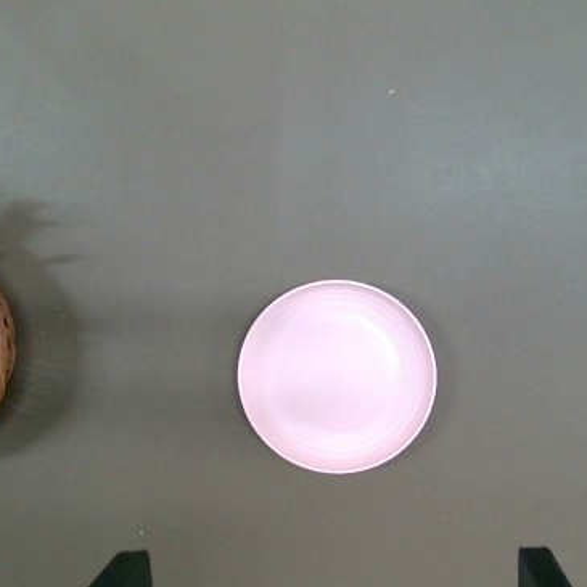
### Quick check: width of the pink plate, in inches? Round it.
The pink plate: about 8 inches.

